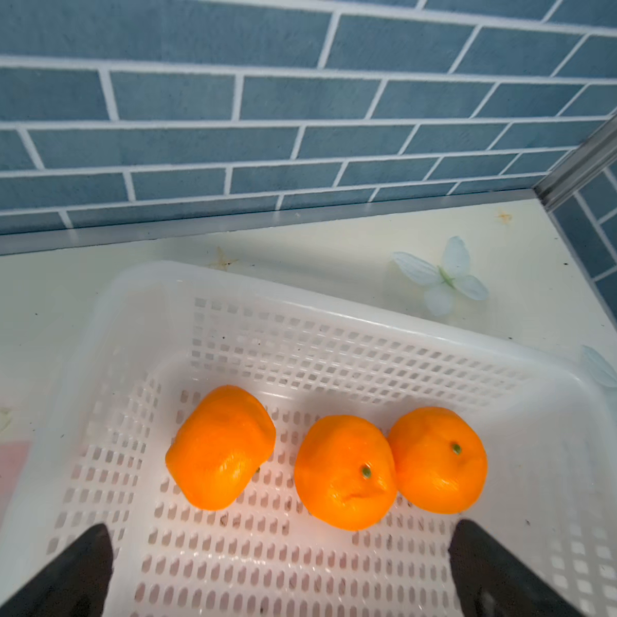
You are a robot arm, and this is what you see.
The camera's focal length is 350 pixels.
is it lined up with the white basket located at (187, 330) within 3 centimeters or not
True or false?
false
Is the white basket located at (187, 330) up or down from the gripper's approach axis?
down
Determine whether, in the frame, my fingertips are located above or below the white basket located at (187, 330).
below
